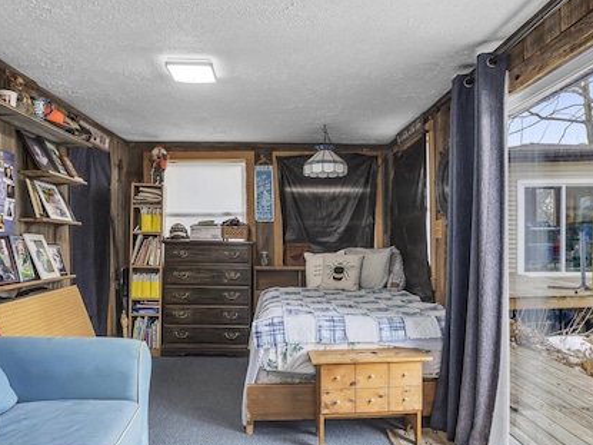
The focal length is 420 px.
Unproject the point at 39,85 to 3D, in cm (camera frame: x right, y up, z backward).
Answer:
(-176, 93, -299)

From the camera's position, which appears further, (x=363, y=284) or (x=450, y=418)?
(x=363, y=284)

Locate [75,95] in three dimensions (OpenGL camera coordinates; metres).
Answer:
(-1.62, 0.92, -3.19)

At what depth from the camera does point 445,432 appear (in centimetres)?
241

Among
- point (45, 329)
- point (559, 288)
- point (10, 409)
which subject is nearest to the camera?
point (10, 409)

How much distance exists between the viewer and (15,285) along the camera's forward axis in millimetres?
2455

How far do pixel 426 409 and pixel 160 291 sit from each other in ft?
9.11

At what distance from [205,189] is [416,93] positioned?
2559 mm

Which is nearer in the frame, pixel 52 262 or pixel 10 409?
pixel 10 409

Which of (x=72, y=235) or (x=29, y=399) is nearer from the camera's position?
(x=29, y=399)

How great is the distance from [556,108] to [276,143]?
116 inches

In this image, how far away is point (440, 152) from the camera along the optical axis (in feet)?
10.5

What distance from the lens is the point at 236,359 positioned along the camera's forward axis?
4.01 metres

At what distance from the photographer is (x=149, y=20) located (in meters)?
2.09

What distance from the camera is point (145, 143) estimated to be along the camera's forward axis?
4.74 metres

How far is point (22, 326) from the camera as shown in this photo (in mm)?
2362

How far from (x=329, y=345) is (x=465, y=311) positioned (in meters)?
0.80

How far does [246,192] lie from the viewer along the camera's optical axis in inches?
184

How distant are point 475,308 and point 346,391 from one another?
0.82 m

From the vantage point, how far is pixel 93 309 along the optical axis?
3.73m

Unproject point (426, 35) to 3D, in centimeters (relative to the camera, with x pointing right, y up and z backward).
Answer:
(66, 94, -219)

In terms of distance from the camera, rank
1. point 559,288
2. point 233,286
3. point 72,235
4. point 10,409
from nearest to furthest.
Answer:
point 10,409 < point 559,288 < point 72,235 < point 233,286

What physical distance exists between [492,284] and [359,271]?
1.90m
